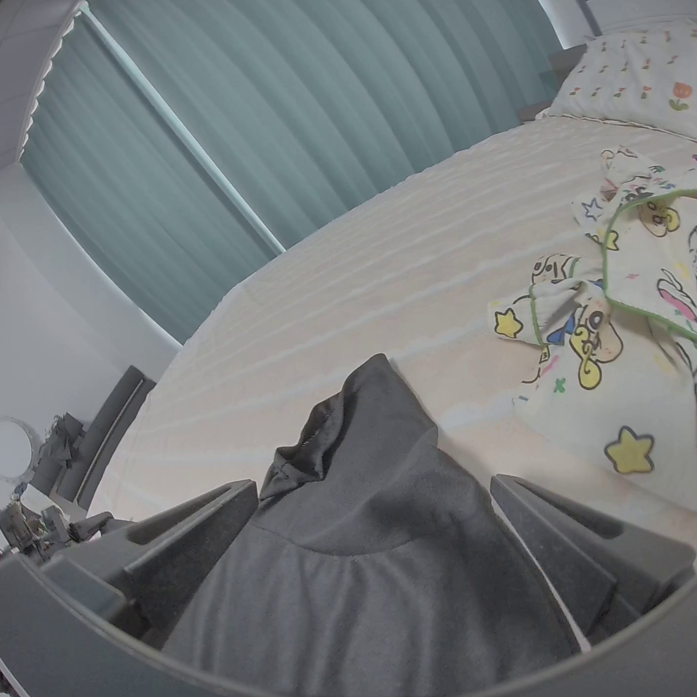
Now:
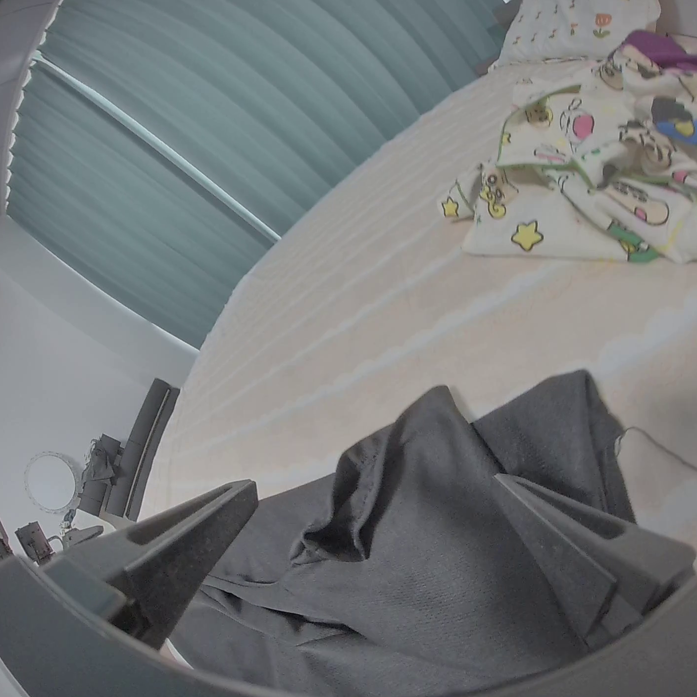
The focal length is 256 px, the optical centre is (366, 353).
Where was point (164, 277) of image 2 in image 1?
[159, 265]
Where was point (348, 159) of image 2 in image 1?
[371, 184]
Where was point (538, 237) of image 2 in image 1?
[647, 466]
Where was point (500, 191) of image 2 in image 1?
[598, 337]
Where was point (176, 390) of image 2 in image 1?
[150, 383]
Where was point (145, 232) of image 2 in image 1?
[149, 214]
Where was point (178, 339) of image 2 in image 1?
[163, 329]
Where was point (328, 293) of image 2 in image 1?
[311, 371]
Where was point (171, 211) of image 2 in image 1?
[178, 199]
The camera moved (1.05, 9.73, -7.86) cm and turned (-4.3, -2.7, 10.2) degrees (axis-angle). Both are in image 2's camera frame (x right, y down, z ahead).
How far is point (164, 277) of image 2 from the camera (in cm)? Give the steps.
Same point in image 1: (159, 265)
Lens distortion: too large to triangulate
Depth ~ 164.4 cm
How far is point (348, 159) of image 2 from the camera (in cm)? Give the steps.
Same point in image 1: (371, 184)
Lens distortion: too large to triangulate
Depth ~ 114.5 cm
